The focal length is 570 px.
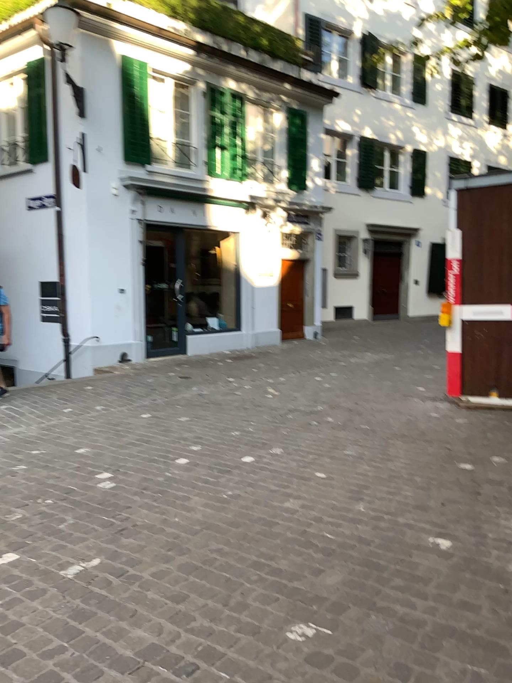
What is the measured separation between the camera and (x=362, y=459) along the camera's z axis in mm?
4266

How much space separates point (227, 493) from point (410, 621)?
1646 mm

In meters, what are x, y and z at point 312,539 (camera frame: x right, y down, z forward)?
(0.30, 1.06, 2.95)

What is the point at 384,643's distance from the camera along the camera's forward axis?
6.84ft

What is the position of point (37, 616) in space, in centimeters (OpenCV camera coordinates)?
(-88, 114, 229)

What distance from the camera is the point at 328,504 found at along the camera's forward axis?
3.42 metres

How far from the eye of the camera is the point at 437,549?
2.79 meters

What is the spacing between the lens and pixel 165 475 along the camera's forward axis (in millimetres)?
4066

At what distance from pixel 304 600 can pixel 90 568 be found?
3.36 ft

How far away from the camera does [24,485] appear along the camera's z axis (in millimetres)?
3928

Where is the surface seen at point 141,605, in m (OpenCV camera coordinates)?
(-0.47, 1.12, 2.35)

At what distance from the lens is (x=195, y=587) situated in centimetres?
249

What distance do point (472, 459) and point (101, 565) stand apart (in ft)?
9.23

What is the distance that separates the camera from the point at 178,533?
10.0ft

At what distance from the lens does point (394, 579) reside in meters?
2.52
